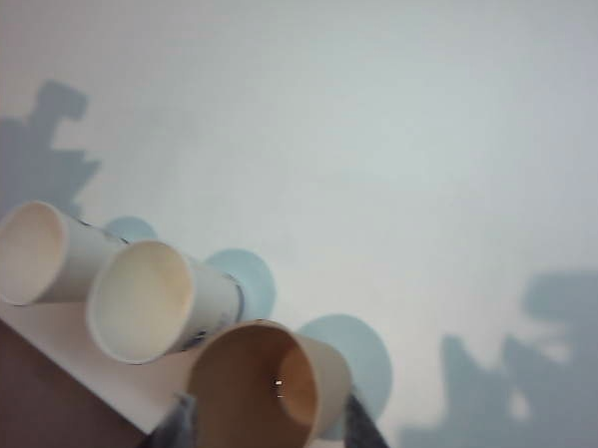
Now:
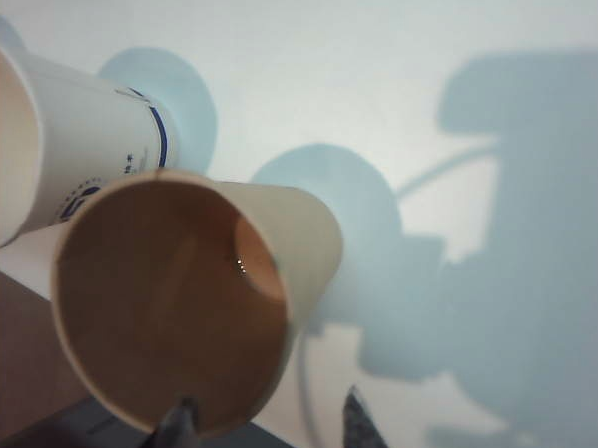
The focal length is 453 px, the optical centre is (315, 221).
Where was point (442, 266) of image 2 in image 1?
[423, 405]
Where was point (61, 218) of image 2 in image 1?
[182, 348]
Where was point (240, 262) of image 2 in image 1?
[281, 396]
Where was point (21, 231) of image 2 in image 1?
[165, 353]
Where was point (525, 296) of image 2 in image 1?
[480, 430]
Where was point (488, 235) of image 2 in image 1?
[452, 384]
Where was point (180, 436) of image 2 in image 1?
on the gripper
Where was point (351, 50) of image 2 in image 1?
[364, 258]
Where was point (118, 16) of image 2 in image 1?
[222, 228]
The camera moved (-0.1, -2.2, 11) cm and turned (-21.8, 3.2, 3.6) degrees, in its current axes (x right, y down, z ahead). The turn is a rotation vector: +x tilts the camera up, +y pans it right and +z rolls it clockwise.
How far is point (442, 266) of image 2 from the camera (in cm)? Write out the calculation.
Match in image 1: (423, 405)
Lens distortion: small
With the camera's turn undone = (423, 405) rotated by (21.8, -3.2, -3.6) degrees = (395, 217)
Disparity in y = 217 - 266 = -49 px
Pixels from centre = 217 - 221 = -4 px
Depth = (focal length * move down - pixels from centre * move ahead) / disparity = (453 * (-2.2) - (-4) * 11) / (-49) = (-996.6 - (-44)) / (-49) = -952.6 / (-49) = 19.4 cm
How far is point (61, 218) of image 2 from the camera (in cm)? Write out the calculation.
Match in image 1: (182, 348)
Lens distortion: small
With the camera's turn undone = (182, 348) rotated by (21.8, -3.2, -3.6) degrees = (162, 182)
Disparity in x = 162 - 61 = 101 px
Pixels from centre = 162 - 315 = -153 px
Depth = (focal length * move right - pixels from centre * move ahead) / disparity = (453 * (-0.1) - (-153) * 11) / 101 = (-45.3 - (-1683)) / 101 = 1637.7 / 101 = 16.2 cm
